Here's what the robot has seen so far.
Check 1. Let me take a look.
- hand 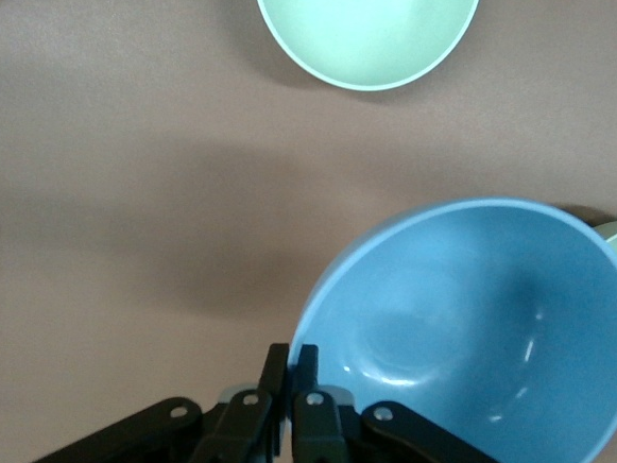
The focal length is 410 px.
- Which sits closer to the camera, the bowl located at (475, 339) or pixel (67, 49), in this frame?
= bowl located at (475, 339)
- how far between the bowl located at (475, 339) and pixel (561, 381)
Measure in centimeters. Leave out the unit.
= 3.7
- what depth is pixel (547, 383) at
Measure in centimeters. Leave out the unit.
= 17.0
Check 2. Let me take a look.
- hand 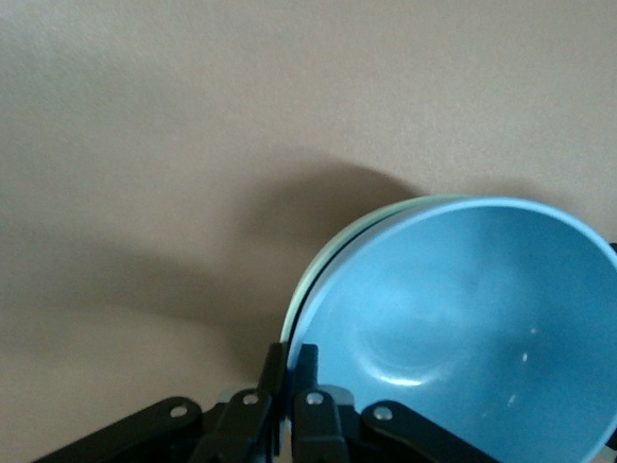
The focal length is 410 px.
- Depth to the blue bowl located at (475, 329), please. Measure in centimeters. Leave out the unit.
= 18.8
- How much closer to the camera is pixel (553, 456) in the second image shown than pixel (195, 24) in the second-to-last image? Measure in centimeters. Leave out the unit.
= 12.4
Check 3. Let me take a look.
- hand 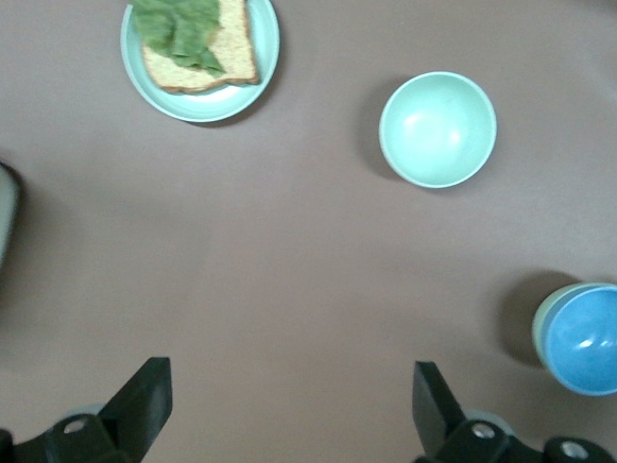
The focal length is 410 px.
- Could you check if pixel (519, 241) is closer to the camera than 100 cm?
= Yes
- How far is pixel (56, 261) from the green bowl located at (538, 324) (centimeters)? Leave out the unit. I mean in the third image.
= 65.4
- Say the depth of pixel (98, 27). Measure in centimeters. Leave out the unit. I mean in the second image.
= 17.2
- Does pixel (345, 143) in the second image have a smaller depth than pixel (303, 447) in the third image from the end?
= No
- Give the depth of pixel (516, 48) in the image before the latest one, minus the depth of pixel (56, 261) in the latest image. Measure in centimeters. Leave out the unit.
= -39.2
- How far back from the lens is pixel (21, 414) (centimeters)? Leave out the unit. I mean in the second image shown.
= 20.9
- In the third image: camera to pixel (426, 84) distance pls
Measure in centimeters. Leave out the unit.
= 48.9
